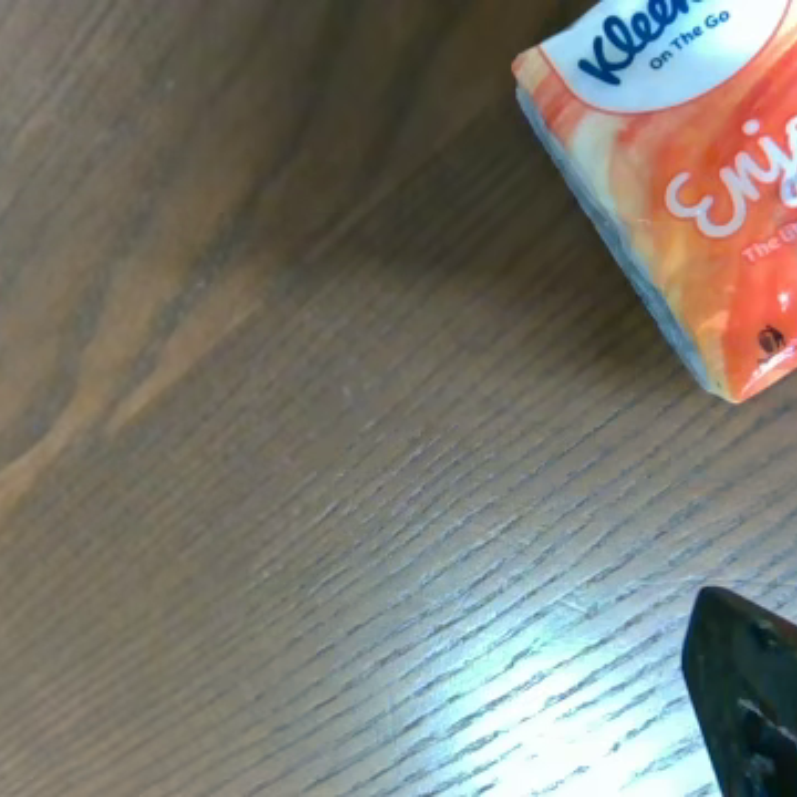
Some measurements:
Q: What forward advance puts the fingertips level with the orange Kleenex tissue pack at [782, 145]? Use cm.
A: About 4.5 cm
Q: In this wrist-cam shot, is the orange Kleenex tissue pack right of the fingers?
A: Yes
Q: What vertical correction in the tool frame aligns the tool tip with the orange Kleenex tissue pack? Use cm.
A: Up 6.1 cm
